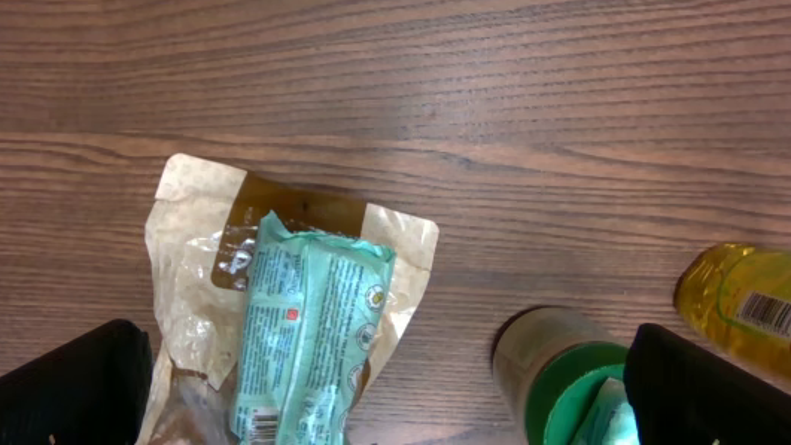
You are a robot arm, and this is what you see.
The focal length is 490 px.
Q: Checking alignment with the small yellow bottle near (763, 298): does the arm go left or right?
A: Right
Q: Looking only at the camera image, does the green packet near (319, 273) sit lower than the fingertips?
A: No
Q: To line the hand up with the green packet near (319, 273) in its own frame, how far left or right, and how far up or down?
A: 27 millimetres to the left / 76 millimetres down
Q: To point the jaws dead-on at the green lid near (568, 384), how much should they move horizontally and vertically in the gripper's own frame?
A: 79 millimetres to the right / 89 millimetres down
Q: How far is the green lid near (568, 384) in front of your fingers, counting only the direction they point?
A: 67 millimetres
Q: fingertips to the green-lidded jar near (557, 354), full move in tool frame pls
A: 83 millimetres to the right / 94 millimetres down / 89 millimetres forward
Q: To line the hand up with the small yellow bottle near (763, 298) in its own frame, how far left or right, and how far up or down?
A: 180 millimetres to the right / 75 millimetres down
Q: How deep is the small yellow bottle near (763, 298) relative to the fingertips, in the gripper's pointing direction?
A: 104 millimetres
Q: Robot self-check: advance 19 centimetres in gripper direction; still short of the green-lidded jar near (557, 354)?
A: No
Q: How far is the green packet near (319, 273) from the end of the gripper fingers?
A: 148 millimetres
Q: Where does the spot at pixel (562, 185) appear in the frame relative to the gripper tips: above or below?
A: Above
